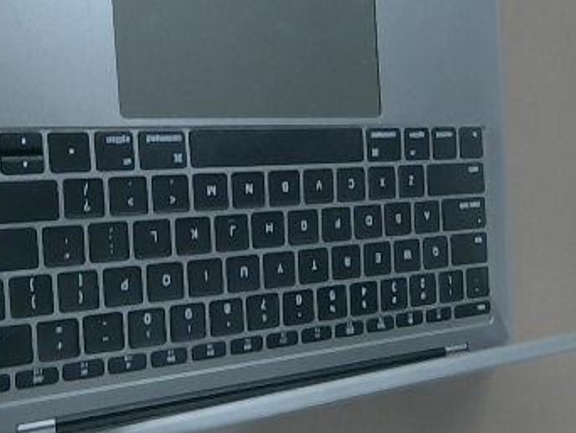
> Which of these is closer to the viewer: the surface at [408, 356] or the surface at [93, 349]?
the surface at [93, 349]
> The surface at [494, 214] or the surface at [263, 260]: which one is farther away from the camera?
the surface at [494, 214]
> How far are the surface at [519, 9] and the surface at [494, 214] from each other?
4.8 inches
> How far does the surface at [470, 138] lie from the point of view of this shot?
16.8 inches
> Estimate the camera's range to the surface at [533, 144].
18.3 inches
